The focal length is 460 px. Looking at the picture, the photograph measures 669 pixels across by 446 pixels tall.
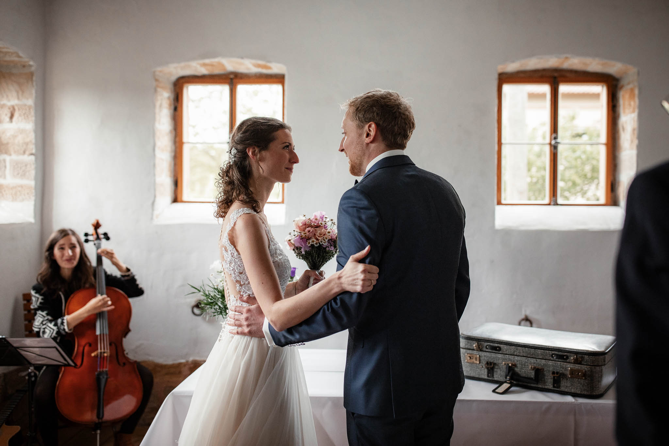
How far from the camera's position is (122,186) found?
3652 mm

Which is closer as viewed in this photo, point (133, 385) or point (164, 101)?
point (133, 385)

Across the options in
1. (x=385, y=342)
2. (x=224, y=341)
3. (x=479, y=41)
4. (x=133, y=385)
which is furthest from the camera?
(x=479, y=41)

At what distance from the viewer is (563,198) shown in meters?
3.80

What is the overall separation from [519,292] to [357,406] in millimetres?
2410

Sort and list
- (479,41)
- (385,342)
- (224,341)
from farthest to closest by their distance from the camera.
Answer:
(479,41)
(224,341)
(385,342)

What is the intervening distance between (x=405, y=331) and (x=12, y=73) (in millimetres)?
3750

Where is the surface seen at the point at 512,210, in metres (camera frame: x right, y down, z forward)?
(1.43, -0.10, 3.68)

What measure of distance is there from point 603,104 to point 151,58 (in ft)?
12.1

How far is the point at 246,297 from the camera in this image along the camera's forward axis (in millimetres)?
1910

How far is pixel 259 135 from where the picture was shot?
78.2 inches

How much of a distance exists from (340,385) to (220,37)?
2772 millimetres

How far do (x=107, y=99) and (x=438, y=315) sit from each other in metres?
3.31

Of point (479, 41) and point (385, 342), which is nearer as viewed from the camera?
point (385, 342)

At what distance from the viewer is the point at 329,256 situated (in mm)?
2094

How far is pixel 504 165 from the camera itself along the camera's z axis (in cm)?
378

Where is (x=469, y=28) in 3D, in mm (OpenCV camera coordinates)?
(1027, -1481, 3465)

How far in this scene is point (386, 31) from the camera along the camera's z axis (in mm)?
3484

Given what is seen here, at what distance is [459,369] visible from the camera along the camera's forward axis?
1610 mm

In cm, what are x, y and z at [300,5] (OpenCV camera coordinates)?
(-27, -168, 353)

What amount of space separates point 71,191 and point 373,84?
255 cm

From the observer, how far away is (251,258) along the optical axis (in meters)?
1.75

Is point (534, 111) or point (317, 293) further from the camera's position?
point (534, 111)
